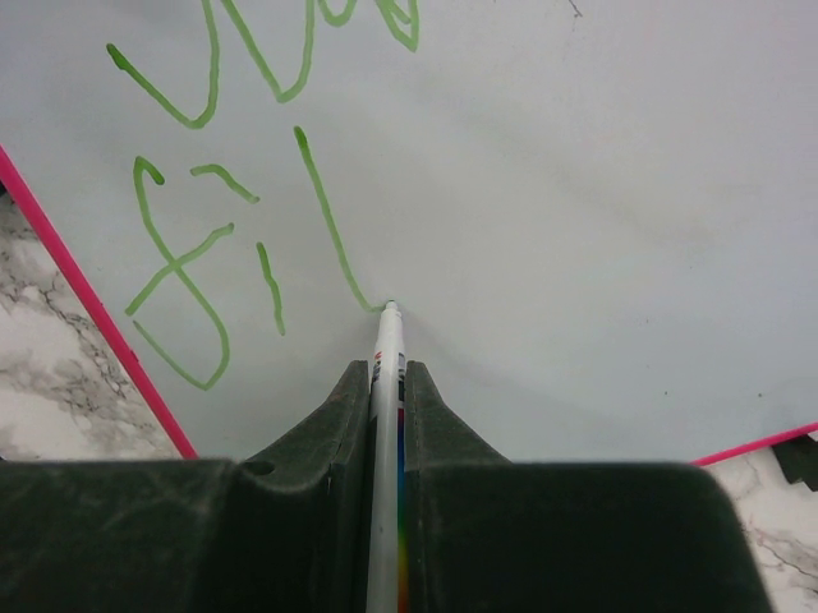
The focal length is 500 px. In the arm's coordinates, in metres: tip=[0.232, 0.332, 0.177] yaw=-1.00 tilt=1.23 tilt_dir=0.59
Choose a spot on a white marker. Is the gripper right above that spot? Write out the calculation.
White marker: pixel (386, 370)
Where the gripper would land: (392, 375)
Gap right in the image ~ 0.000 m
Gap up in the image ~ -0.001 m
Image right, in the arm's axes = (cos(yaw), sin(yaw)) = (cos(-1.00), sin(-1.00)) = (0.540, -0.841)
Image up, in the arm's axes = (-sin(yaw), cos(yaw)) = (0.841, 0.540)
Move = gap right * image right + gap up * image up = 0.000 * (0.540, -0.841) + (-0.001) * (0.841, 0.540) = (-0.001, -0.001) m
Target = tip + move = (0.232, 0.332) + (-0.001, -0.001) = (0.231, 0.331) m
Length of the move = sqrt((-0.001)**2 + (-0.001)**2) = 0.001 m
Lined up (within 0.02 m)? 0.001 < 0.02, so yes
